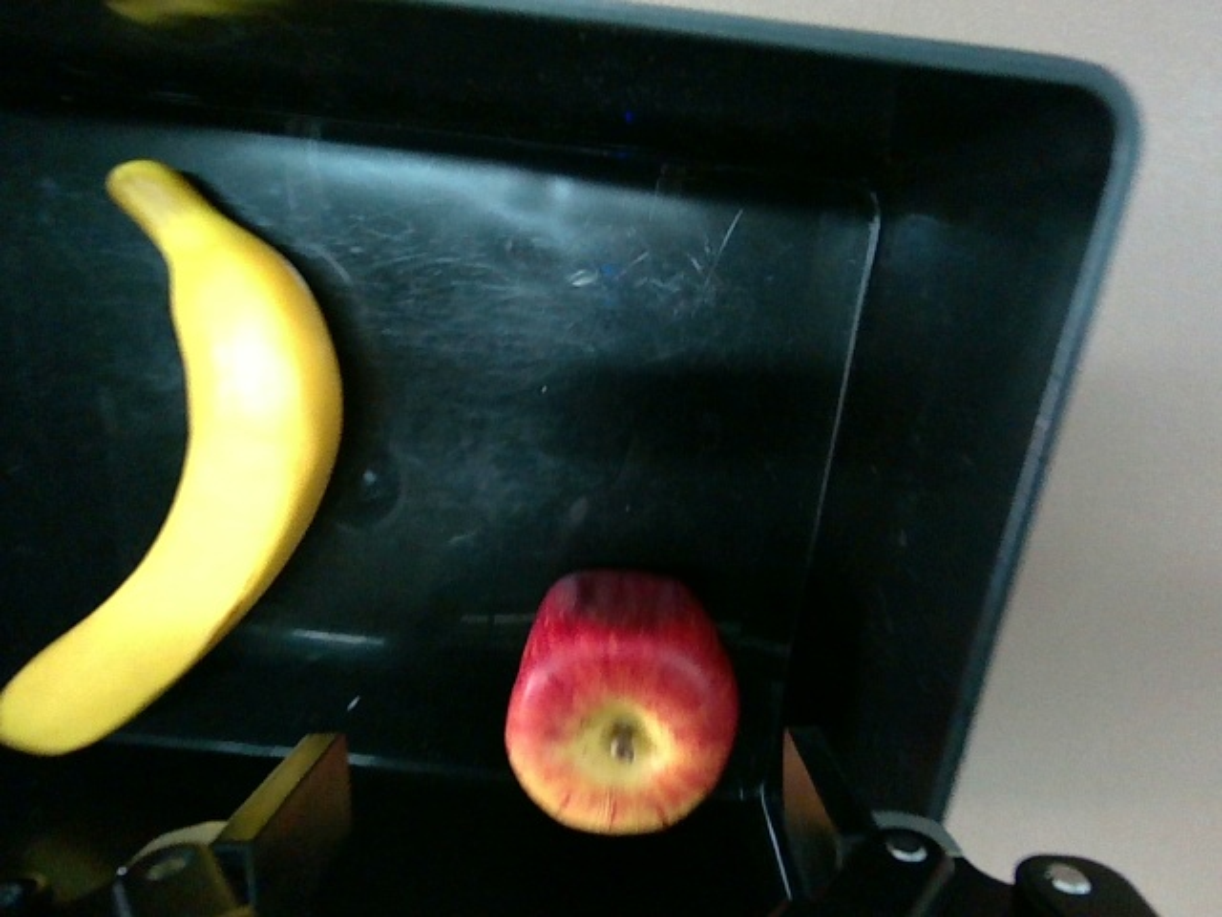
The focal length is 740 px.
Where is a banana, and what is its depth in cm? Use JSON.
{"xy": [264, 400], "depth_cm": 19.9}
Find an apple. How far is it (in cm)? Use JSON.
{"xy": [621, 725], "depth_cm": 19.6}
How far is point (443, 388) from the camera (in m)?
0.231
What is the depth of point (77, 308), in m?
0.225
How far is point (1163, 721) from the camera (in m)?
0.266
